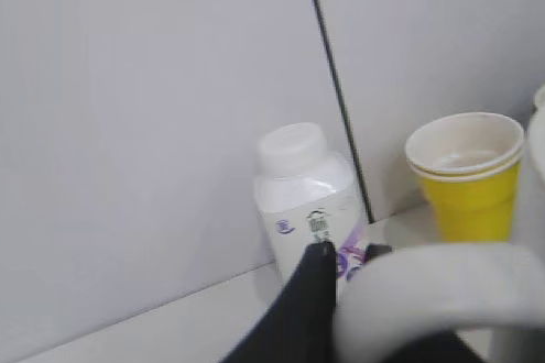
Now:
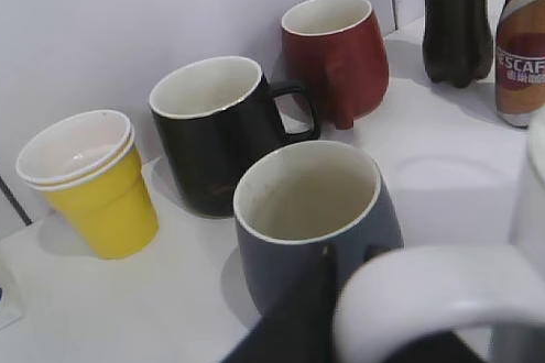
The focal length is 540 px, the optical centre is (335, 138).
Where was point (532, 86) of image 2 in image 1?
out of view
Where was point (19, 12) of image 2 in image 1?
[414, 11]
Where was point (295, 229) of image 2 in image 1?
out of view
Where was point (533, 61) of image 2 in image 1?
out of view
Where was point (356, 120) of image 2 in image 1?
out of view
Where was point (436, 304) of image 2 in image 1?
moved
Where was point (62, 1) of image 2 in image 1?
[450, 4]
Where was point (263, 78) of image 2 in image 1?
out of view
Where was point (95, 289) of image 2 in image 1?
hidden
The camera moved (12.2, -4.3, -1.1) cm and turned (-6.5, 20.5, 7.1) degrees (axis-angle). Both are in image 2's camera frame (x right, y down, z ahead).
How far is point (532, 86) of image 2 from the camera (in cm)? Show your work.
In image 1: out of view, so can't triangulate
Depth by eye ≈ 40.1 cm
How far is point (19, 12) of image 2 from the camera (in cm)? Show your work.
In image 1: (414, 11)
Lens distortion: small
With the camera's turn undone = (414, 11) rotated by (6.5, -20.5, -7.1) degrees = (197, -56)
Disparity in x = 197 - 19 = 178 px
Pixels from centre = 197 - 335 = -138 px
Depth = (focal length * move right - pixels from centre * move ahead) / disparity = (540 * 12.2 - (-138) * (-1.1)) / 178 = (6588 - 151.8) / 178 = 6436.2 / 178 = 36.2 cm
